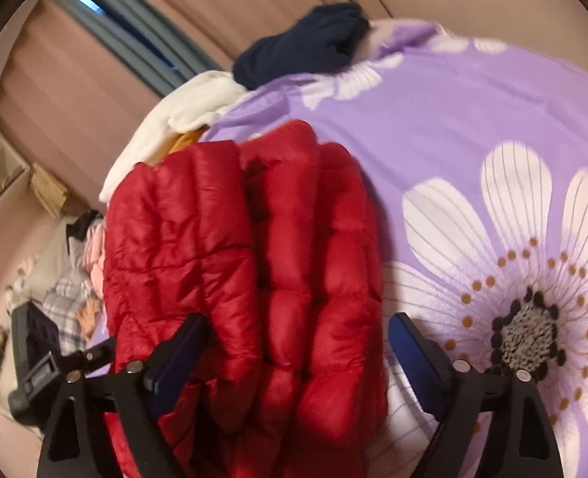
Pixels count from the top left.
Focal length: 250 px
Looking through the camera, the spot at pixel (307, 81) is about 38.7 cm away.
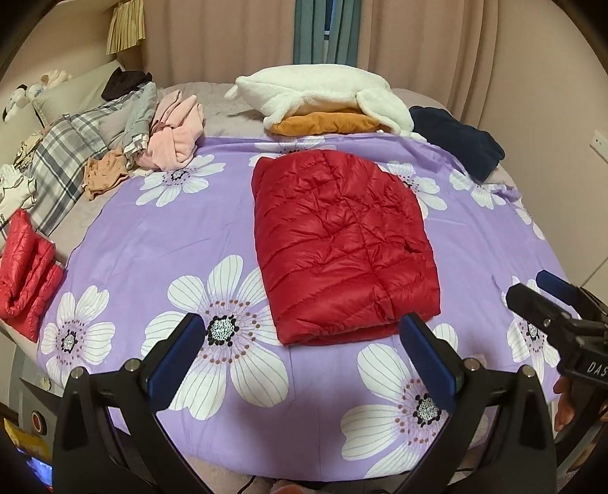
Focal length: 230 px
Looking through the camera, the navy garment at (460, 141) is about 55.8 cm away.
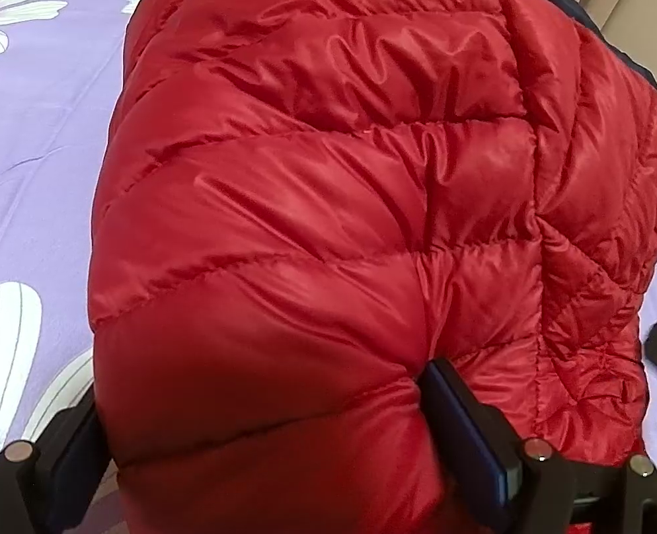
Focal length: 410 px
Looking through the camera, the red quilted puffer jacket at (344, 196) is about 8.8 cm away.
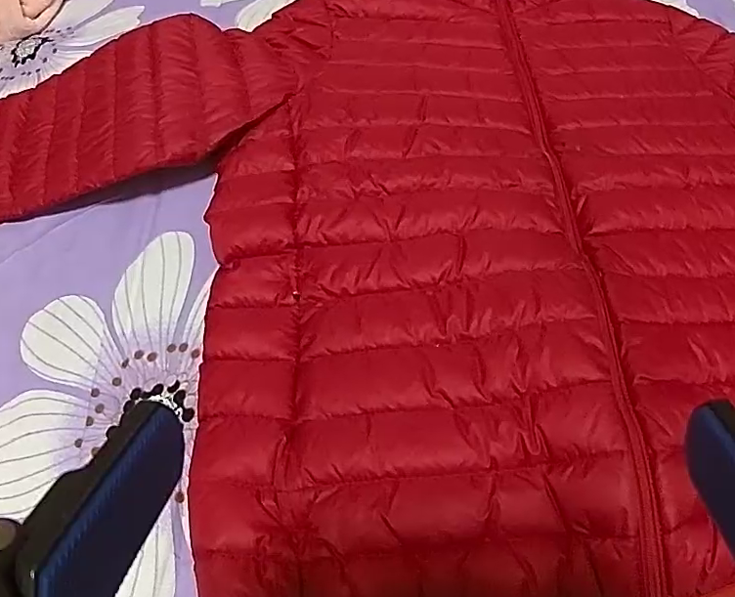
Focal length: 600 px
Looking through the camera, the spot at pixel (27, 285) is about 35.3 cm away.
